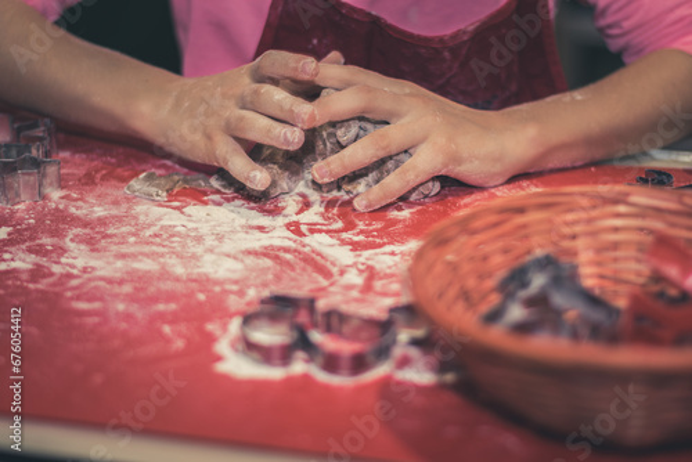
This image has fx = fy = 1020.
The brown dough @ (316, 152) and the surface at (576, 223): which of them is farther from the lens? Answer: brown dough @ (316, 152)
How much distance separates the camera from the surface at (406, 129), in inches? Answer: 26.7
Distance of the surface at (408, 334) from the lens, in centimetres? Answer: 51.5
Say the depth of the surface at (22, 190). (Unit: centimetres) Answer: 68.1
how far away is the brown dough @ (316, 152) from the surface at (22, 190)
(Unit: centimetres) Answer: 19.8
